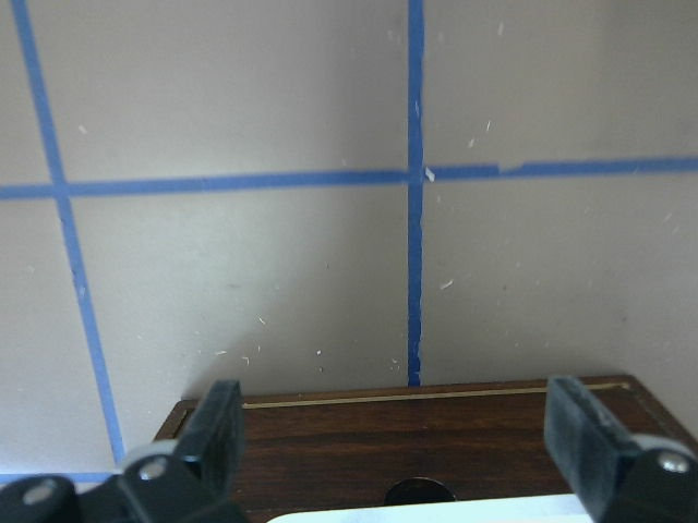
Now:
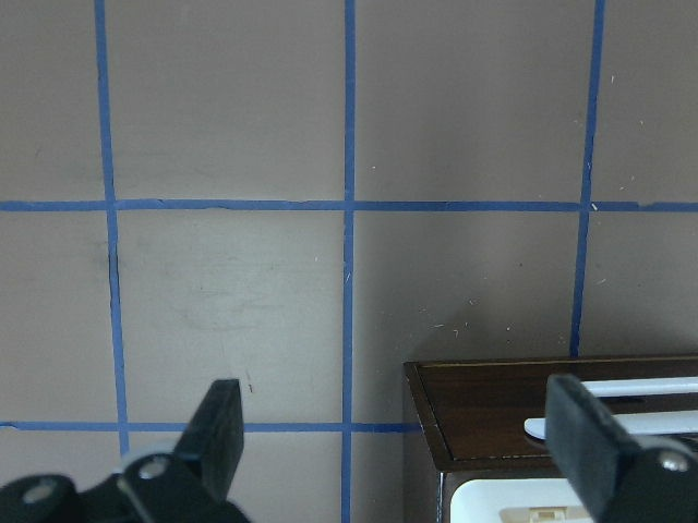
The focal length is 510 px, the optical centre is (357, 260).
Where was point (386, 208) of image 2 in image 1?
[115, 192]
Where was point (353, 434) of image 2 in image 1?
hidden
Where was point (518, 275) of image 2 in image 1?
[324, 279]
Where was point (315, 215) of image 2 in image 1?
[15, 206]
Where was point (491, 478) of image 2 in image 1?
out of view
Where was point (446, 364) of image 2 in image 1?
hidden
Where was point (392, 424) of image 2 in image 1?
hidden
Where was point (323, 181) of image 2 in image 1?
[14, 156]
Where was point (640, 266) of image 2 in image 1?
[507, 260]
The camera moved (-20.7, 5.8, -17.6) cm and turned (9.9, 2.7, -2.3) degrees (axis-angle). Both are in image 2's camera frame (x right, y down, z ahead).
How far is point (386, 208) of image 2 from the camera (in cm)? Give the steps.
Same point in image 1: (115, 192)
Lens distortion: small
Corrected for the turn = (115, 192) rotated by (-9.9, -2.7, 2.3) degrees = (89, 270)
Disparity in x = 89 − 386 = -297 px
Pixels from centre = 89 − 357 = -268 px
Depth = (focal length × move right − pixels from centre × move ahead) ÷ disparity = (510 × (-20.7) − (-268) × (-17.6)) ÷ (-297) = (-10557 − 4716.8) ÷ (-297) = -15273.8 ÷ (-297) = 51.4 cm
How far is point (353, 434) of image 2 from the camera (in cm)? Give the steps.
Same point in image 1: hidden, so can't triangulate
Estimated depth ≈ 54.7 cm
